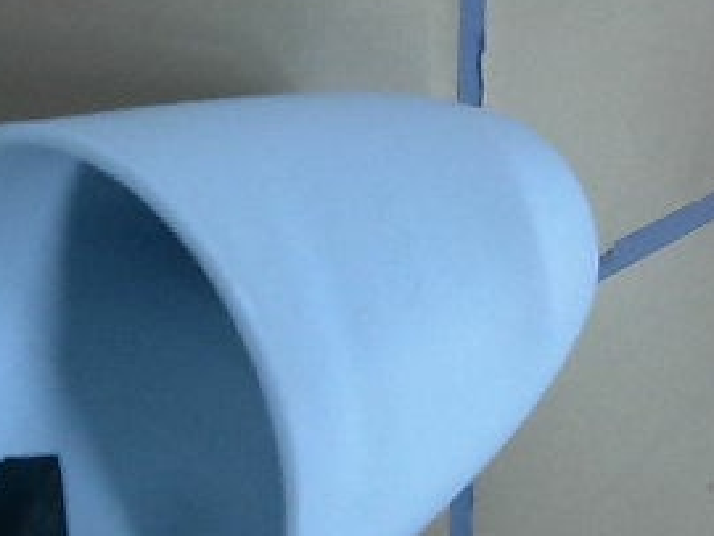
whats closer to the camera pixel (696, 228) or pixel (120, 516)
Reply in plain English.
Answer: Pixel (120, 516), it seems.
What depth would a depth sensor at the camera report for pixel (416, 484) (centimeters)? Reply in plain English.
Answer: Depth: 17.4 centimetres.
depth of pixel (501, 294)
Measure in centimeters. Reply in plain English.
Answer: About 18.5 centimetres.
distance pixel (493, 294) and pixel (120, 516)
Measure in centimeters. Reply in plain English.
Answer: That's roughly 7.1 centimetres.
